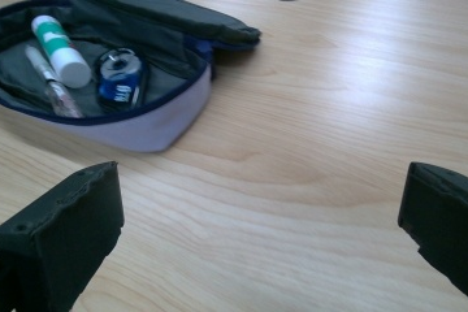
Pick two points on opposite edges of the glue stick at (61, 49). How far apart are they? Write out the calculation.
Real size ≈ 2.1 cm
Endpoints: (49, 58), (70, 44)
Apparent size = √((70 − 49)² + (58 − 44)²) = 25 px
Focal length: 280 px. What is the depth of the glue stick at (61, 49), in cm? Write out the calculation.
Distance = focal length × real size ÷ apparent size = 280 × 2.1 ÷ 25 = 23.5 cm
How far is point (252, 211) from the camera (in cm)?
18.5
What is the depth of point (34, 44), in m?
0.282
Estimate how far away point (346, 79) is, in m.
0.258
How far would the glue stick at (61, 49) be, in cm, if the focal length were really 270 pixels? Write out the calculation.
Distance = focal length × real size ÷ apparent size = 270 × 2.1 ÷ 25 = 22.7 cm
